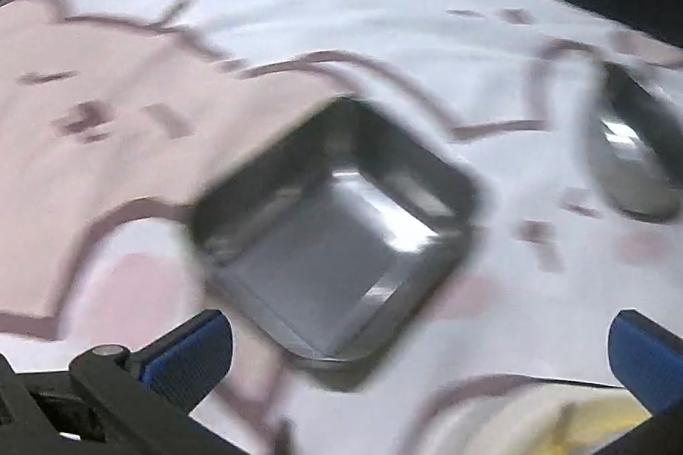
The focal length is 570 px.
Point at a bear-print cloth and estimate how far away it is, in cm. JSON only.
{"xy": [15, 140], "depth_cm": 29.0}
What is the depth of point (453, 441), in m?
0.259
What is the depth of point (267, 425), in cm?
24.2
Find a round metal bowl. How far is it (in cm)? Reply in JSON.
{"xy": [648, 181], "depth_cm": 35.1}
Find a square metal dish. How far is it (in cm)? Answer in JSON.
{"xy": [334, 233], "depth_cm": 31.6}
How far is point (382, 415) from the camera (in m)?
0.259
